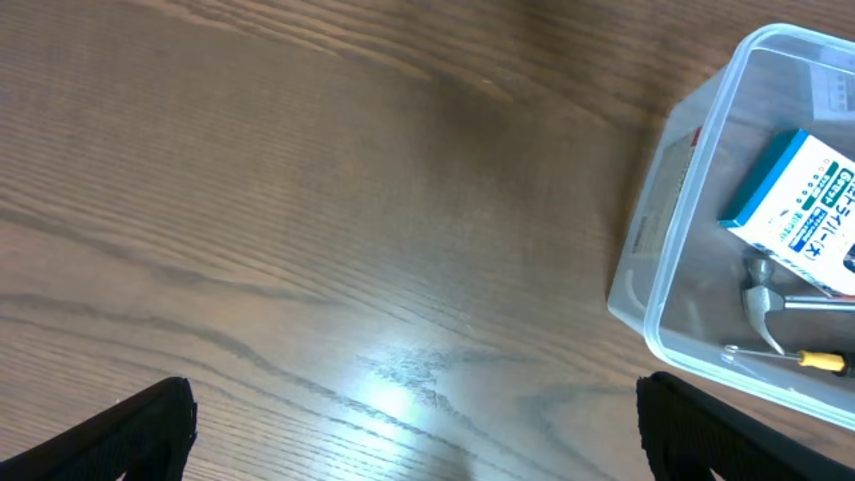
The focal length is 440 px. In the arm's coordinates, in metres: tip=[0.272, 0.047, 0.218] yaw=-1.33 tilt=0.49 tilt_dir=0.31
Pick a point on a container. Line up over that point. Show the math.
Container: pixel (782, 88)
Where the gripper would land: (440, 296)
Gap right in the picture ≈ 0.217 m
Gap up in the picture ≈ 0.139 m
Picture right, in the arm's axes = (cos(yaw), sin(yaw)) = (cos(-1.33), sin(-1.33)) = (0.238, -0.971)
Picture up, in the arm's axes = (-sin(yaw), cos(yaw)) = (0.971, 0.238)
Move = gap right · picture right + gap up · picture up = 0.217 · (0.238, -0.971) + 0.139 · (0.971, 0.238) = (0.187, -0.178) m
New position = tip + move = (0.272, 0.047) + (0.187, -0.178) = (0.459, -0.131) m
Distance to move = √(0.187² + (-0.178)²) = 0.258 m
Lined up to begin with (within 0.02 m)? 0.258 ≥ 0.02, so no
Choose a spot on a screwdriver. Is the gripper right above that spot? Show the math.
Screwdriver: pixel (830, 361)
Where the gripper would land: (440, 296)
Gap right in the picture ≈ 0.274 m
Gap up in the picture ≈ -0.042 m
Picture right, in the arm's axes = (cos(yaw), sin(yaw)) = (cos(-1.33), sin(-1.33)) = (0.238, -0.971)
Picture up, in the arm's axes = (-sin(yaw), cos(yaw)) = (0.971, 0.238)
Move = gap right · picture right + gap up · picture up = 0.274 · (0.238, -0.971) + (-0.042) · (0.971, 0.238) = (0.024, -0.276) m
New position = tip + move = (0.272, 0.047) + (0.024, -0.276) = (0.296, -0.229) m
Distance to move = √(0.024² + (-0.276)²) = 0.277 m
Lined up (within 0.02 m)? 0.277 ≥ 0.02, so no
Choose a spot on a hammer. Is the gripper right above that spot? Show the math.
Hammer: pixel (764, 301)
Where the gripper would land: (440, 296)
Gap right in the picture ≈ 0.234 m
Gap up in the picture ≈ 0.000 m
Picture right, in the arm's axes = (cos(yaw), sin(yaw)) = (cos(-1.33), sin(-1.33)) = (0.238, -0.971)
Picture up, in the arm's axes = (-sin(yaw), cos(yaw)) = (0.971, 0.238)
Move = gap right · picture right + gap up · picture up = 0.234 · (0.238, -0.971) + 0.000 · (0.971, 0.238) = (0.056, -0.227) m
New position = tip + move = (0.272, 0.047) + (0.056, -0.227) = (0.328, -0.180) m
Distance to move = √(0.056² + (-0.227)²) = 0.234 m
Lined up (within 0.02 m)? 0.234 ≥ 0.02, so no
